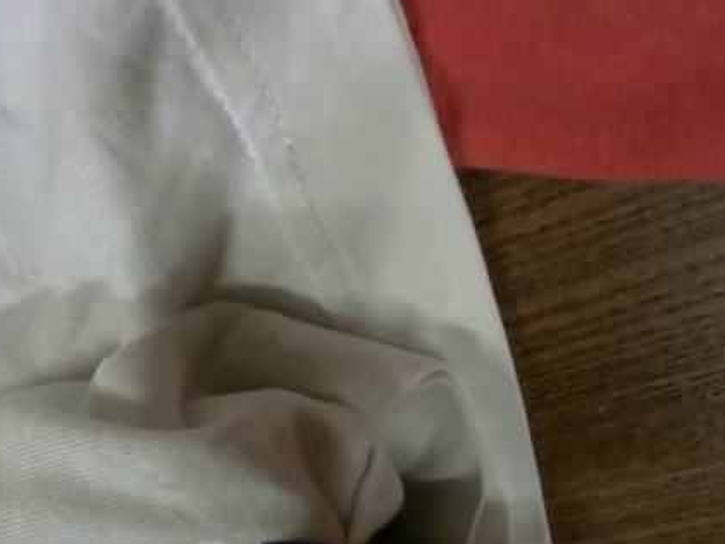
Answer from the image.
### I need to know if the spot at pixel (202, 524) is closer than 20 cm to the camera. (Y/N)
Y

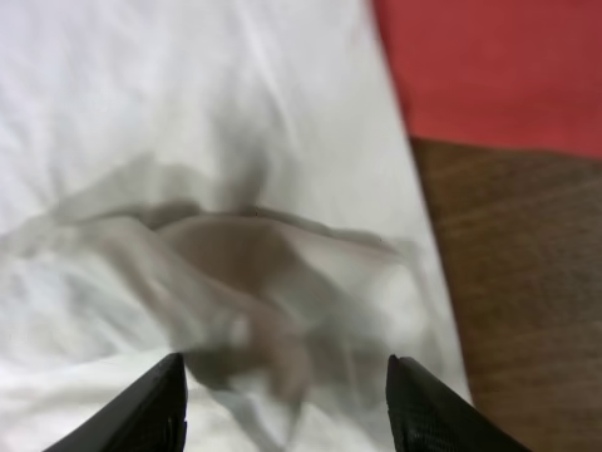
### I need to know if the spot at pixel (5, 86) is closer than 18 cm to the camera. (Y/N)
Y

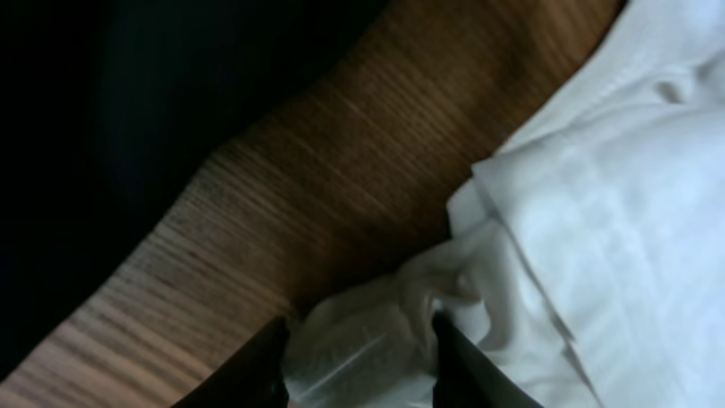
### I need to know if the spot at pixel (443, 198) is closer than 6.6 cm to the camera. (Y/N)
N

